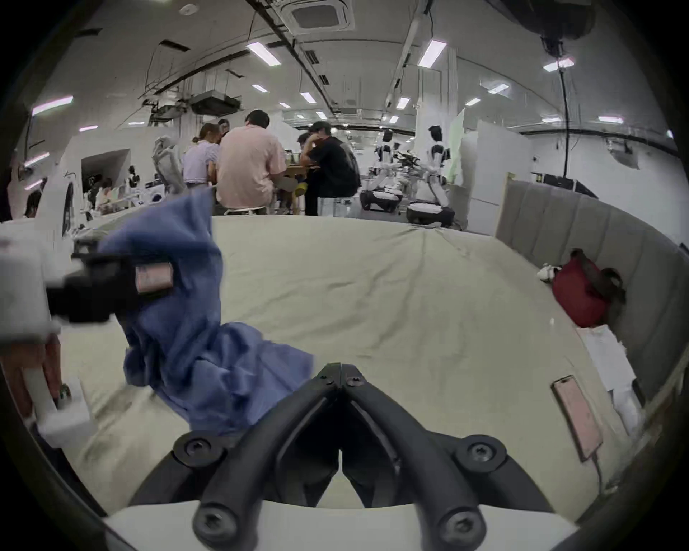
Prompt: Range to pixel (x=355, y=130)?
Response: 6.54 m

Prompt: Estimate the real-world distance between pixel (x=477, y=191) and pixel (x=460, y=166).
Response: 0.72 m

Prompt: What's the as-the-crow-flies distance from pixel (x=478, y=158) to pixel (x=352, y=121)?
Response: 6.37 m

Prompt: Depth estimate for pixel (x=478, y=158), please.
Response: 2.19 m

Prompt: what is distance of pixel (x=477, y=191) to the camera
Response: 2.42 m

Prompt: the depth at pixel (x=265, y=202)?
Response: 1.39 m

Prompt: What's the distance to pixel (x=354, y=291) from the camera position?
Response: 0.41 m

